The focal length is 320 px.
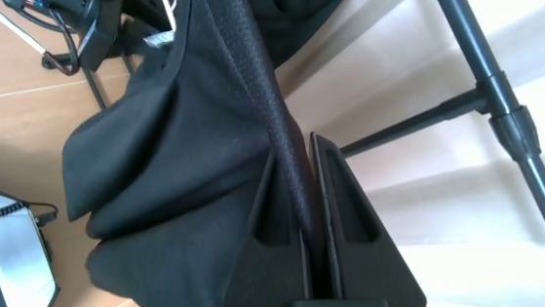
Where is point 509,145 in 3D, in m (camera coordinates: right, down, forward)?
(0.236, -0.008, 0.303)

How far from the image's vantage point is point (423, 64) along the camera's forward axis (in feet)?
1.627

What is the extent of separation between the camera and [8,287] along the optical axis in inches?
29.54

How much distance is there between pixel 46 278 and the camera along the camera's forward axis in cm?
79.3

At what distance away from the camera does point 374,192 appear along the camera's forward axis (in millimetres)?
713

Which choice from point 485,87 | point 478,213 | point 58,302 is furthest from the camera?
point 58,302

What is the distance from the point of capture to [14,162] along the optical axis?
3.313 ft

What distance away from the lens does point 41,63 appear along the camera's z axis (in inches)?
44.20

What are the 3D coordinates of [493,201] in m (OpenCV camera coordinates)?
(0.373, 0.081, 0.513)

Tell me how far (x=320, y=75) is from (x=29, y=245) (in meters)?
0.831

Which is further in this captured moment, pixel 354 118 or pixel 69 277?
pixel 69 277

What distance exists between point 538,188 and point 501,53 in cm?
22.9

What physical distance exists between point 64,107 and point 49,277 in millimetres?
609

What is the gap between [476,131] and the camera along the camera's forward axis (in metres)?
0.493

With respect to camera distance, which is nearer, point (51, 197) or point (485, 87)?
point (485, 87)

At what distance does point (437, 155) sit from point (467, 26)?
12.22 inches

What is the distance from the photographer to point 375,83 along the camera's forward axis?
578mm

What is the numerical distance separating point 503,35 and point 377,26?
0.603 ft

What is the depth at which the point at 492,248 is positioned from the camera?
0.536 m

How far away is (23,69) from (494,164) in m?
1.394

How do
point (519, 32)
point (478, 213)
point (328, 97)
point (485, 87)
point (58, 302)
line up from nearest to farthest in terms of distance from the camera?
point (485, 87), point (519, 32), point (478, 213), point (328, 97), point (58, 302)

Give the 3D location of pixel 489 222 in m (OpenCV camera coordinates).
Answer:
(0.378, 0.120, 0.528)

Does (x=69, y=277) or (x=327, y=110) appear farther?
(x=69, y=277)
